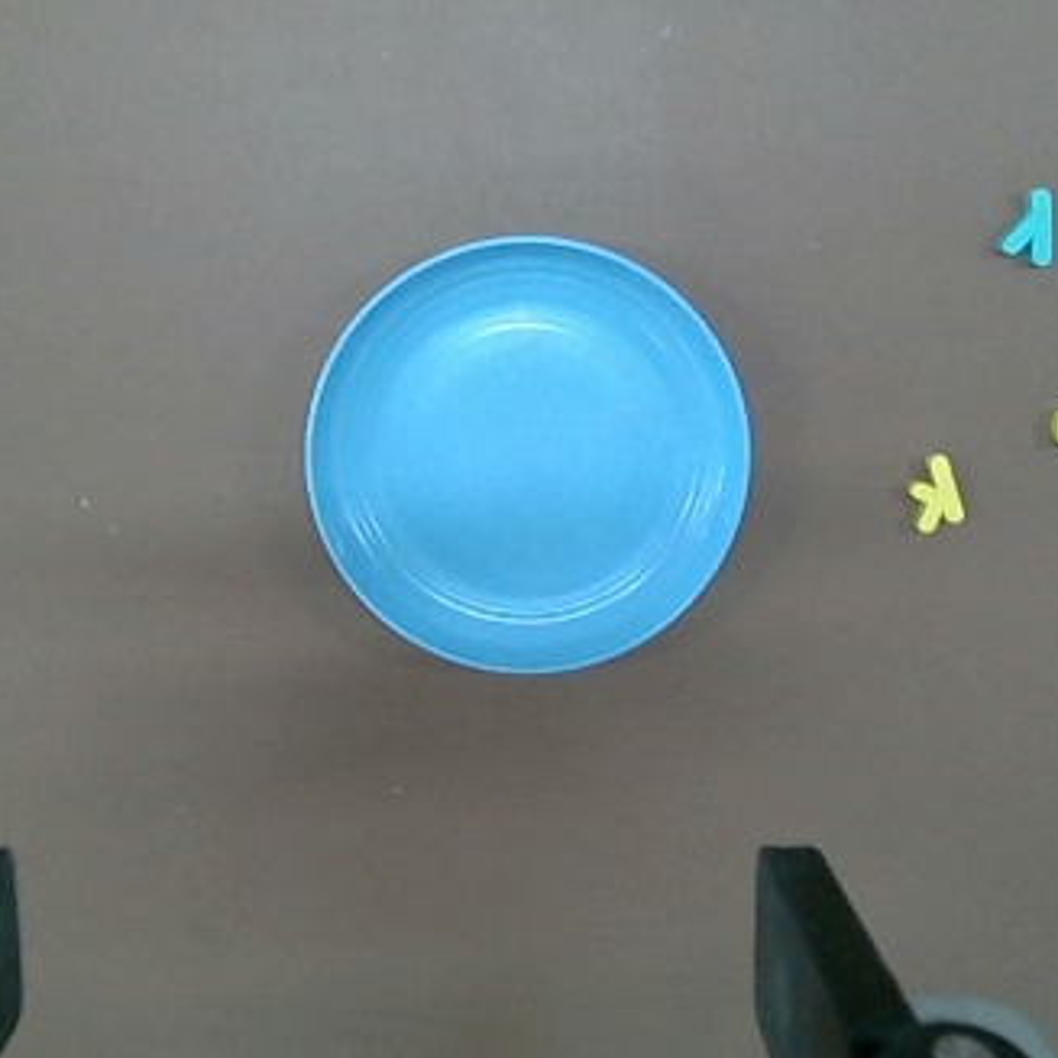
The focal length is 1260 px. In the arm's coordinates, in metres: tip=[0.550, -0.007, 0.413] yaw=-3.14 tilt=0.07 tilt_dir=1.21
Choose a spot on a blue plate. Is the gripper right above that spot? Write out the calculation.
Blue plate: at (529, 418)
Spot straight below the gripper: (469, 402)
Gap right in the image ≈ 0.028 m
Gap up in the image ≈ -0.008 m
Image right, in the arm's axes = (cos(yaw), sin(yaw)) = (cos(-3.14), sin(-3.14)) = (-1.000, -0.002)
Image up, in the arm's axes = (-sin(yaw), cos(yaw)) = (0.002, -1.000)
Move = gap right × image right + gap up × image up = 0.028 × (-1.000, -0.002) + (-0.008) × (0.002, -1.000) = (-0.028, 0.008) m
New position = tip + move = (0.550, -0.007) + (-0.028, 0.008) = (0.522, 0.001) m
Length of the move = √((-0.028)² + 0.008²) = 0.029 m
Lined up (within 0.02 m)? 0.029 ≥ 0.02, so no
